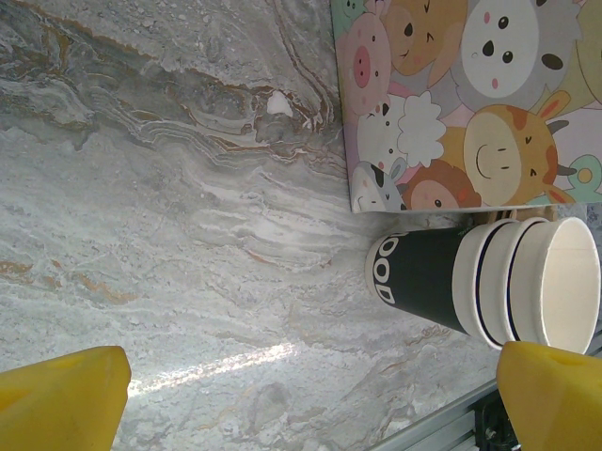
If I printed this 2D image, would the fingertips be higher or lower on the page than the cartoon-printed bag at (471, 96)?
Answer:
lower
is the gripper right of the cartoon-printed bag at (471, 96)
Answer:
no
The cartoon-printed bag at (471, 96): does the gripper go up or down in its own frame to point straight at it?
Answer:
up
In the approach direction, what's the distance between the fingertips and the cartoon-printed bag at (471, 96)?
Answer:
roughly 0.139 meters
